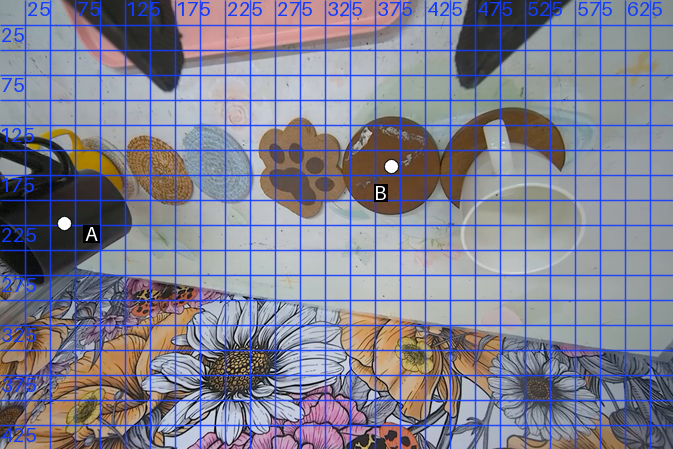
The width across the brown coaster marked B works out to 10.6 centimetres.
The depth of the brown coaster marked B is 34.2 centimetres.
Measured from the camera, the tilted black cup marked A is 28.9 centimetres away.
